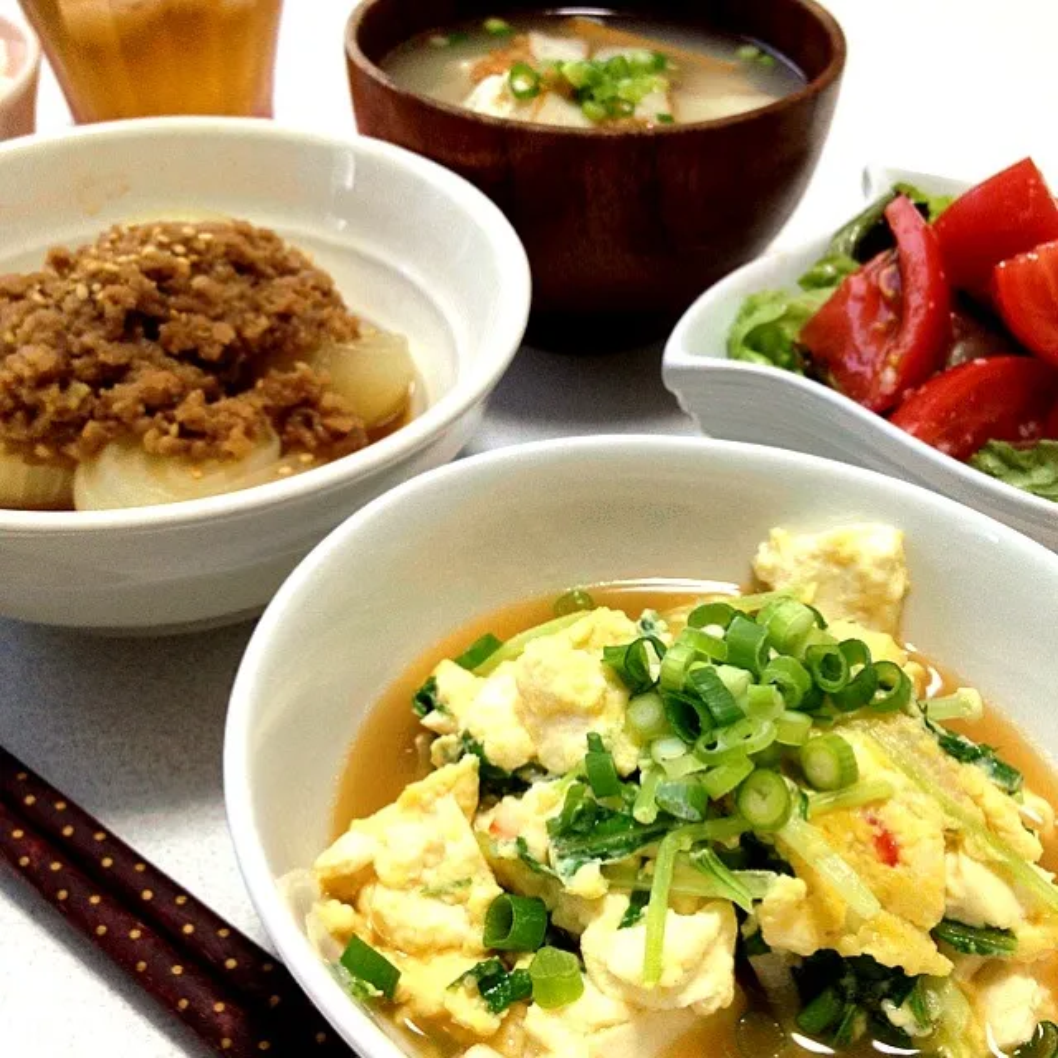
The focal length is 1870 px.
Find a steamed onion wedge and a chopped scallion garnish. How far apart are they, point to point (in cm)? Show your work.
Steamed onion wedge: pixel (169, 475), depth ≈ 42.1 cm
Chopped scallion garnish: pixel (371, 967), depth ≈ 32.8 cm
Difference across the image ≈ 10.4 cm
Depth difference = 42.1 - 32.8 = 9.3 cm
Total distance = √(difference across the image² + depth difference²) = √(10.4² + 9.3²) = 14.0 cm
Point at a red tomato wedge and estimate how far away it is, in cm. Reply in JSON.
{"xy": [886, 318], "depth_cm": 47.0}
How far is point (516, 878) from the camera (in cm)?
34.4
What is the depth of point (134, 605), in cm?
40.2
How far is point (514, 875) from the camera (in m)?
0.34
